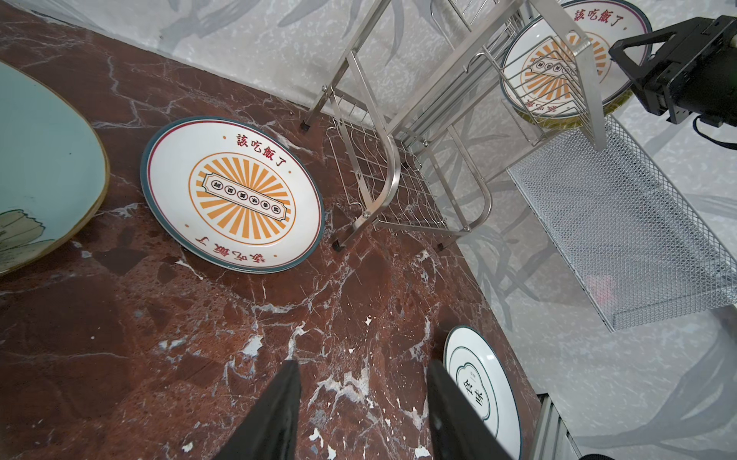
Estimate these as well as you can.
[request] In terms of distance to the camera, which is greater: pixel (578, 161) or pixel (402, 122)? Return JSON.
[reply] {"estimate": "pixel (578, 161)"}
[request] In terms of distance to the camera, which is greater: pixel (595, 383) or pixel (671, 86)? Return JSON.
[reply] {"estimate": "pixel (595, 383)"}
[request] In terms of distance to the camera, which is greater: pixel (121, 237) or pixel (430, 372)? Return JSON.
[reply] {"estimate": "pixel (121, 237)"}
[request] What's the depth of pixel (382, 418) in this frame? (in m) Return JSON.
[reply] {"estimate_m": 0.307}
